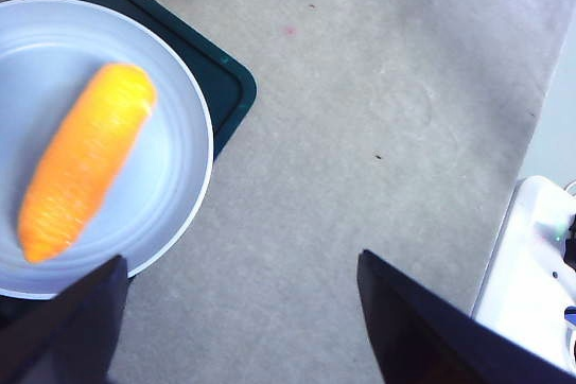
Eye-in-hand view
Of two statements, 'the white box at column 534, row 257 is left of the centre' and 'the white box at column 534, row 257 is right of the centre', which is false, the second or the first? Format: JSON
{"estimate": "the first"}
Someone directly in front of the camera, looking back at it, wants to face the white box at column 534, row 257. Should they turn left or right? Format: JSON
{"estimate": "left"}
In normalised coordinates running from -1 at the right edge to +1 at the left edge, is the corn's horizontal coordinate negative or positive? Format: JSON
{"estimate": "positive"}
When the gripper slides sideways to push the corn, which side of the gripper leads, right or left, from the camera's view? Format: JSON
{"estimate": "left"}
